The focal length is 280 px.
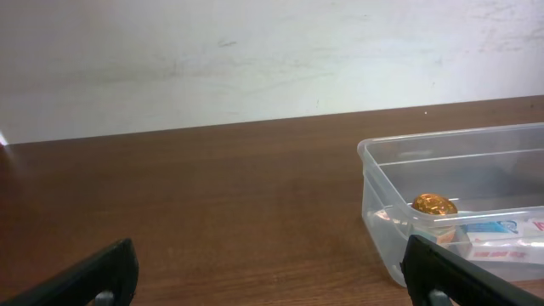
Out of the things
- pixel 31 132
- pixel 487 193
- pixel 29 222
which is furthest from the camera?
pixel 31 132

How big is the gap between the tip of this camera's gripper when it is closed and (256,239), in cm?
24.6

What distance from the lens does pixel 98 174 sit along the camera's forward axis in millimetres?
479

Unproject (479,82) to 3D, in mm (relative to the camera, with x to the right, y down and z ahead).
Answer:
(477, -164, 630)

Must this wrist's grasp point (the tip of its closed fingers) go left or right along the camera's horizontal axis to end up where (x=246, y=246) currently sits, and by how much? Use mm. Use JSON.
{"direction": "left", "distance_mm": 31}

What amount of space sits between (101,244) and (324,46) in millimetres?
511

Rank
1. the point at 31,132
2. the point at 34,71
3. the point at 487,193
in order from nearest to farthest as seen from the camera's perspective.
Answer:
the point at 487,193 → the point at 34,71 → the point at 31,132

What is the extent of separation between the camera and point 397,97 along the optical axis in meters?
0.630

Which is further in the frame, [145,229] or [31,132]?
[31,132]

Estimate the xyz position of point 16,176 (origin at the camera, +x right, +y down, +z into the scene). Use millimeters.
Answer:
(-462, 41, 492)

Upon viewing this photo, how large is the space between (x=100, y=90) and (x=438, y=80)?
2.407 feet

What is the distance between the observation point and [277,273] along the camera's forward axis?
0.947ft

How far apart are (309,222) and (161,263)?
18.1 cm

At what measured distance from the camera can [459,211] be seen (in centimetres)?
33.8

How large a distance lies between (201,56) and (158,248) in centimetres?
38.3

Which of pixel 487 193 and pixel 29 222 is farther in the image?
pixel 29 222

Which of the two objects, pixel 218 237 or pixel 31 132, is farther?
pixel 31 132

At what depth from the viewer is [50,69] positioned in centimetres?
54.1

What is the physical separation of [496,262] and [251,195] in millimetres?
284

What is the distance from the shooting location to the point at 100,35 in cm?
52.0

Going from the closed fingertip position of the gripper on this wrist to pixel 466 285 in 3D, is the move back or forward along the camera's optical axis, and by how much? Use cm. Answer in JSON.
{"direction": "back", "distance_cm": 2.9}

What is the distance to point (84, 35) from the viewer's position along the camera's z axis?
20.38 inches

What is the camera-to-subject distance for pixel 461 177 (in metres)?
0.338

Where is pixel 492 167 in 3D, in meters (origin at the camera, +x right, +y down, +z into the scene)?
(0.267, 0.016, 0.333)

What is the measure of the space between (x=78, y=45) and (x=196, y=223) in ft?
1.435

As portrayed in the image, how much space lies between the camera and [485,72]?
2.030 ft

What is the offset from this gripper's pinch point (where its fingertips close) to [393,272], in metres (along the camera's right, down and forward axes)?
(0.118, 0.081, 0.171)
